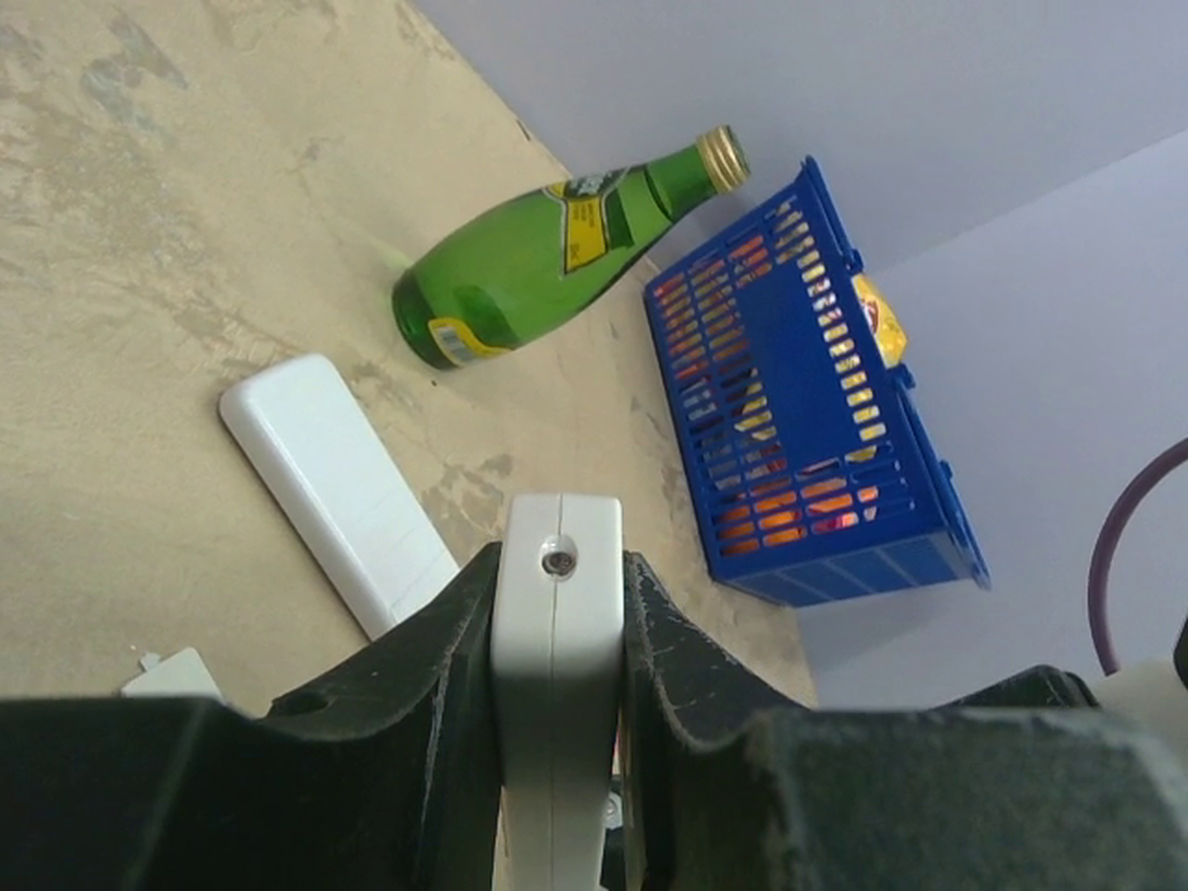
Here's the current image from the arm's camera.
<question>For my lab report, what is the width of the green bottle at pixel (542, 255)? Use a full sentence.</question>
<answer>For the green bottle at pixel (542, 255), the width is 5.6 cm.</answer>
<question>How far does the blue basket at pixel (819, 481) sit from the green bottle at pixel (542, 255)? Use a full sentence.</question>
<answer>In the real scene, the green bottle at pixel (542, 255) and the blue basket at pixel (819, 481) are separated by 35.3 cm, point to point.</answer>
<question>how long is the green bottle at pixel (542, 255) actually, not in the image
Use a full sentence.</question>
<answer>The object referred to as the green bottle at pixel (542, 255) is roughly 18.6 cm long.</answer>
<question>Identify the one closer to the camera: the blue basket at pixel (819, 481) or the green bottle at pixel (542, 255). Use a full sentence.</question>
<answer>From the camera's viewpoint, the closer of the blue basket at pixel (819, 481) and the green bottle at pixel (542, 255) is the green bottle.</answer>
